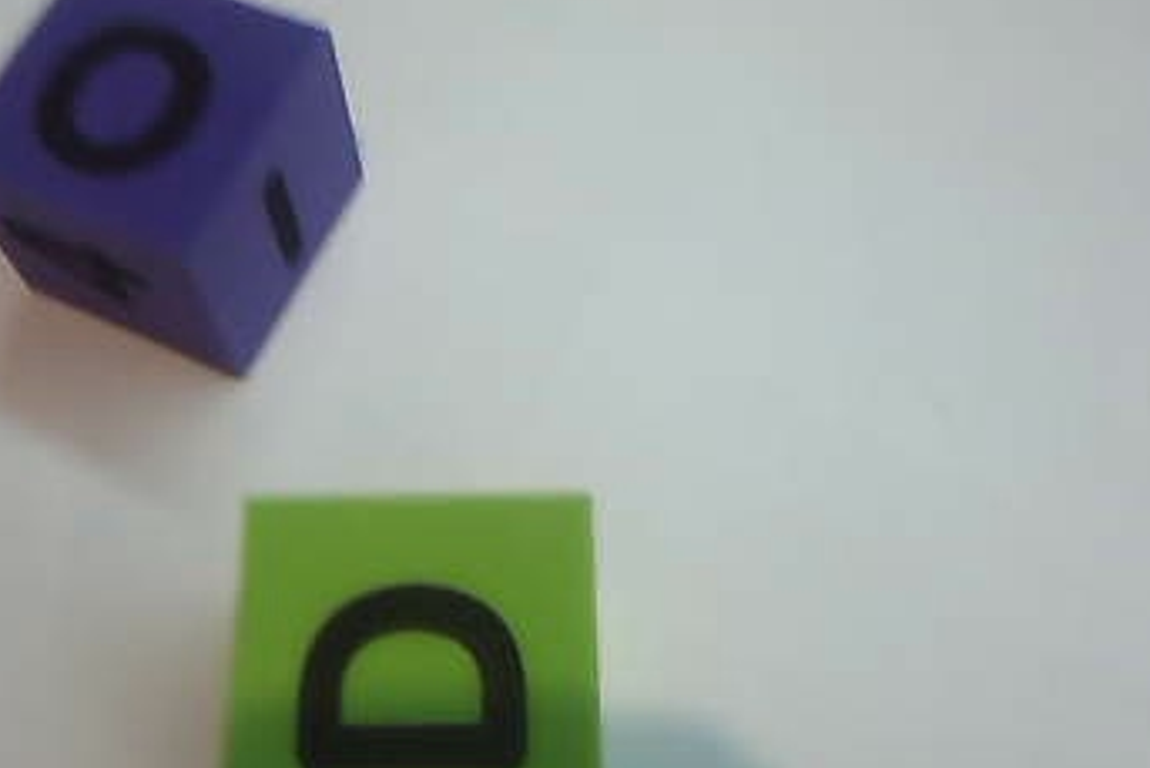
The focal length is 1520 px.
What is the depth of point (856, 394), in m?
0.273
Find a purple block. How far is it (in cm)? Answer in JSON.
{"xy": [159, 152], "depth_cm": 25.7}
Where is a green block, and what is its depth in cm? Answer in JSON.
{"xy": [414, 746], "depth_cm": 20.5}
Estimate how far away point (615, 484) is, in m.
0.271
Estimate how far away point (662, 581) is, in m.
0.261
